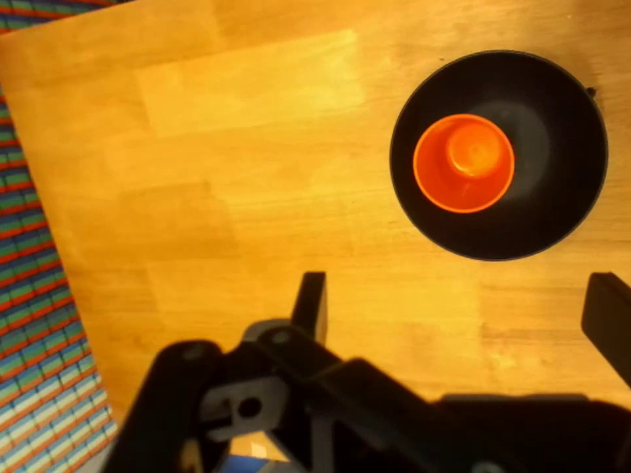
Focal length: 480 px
Prompt: From this photo, how wide is the black bowl at x=557, y=191? Give it in centimeters. No need to be exact.
Response: 17 cm

Prompt: What's the spatial distance between the orange cup at x=464, y=164 and the black bowl at x=557, y=191? Give it in centimeters. No need to be exact.
Response: 9 cm

Prompt: closer one? the table at x=229, y=216 / the black bowl at x=557, y=191
Response: the black bowl

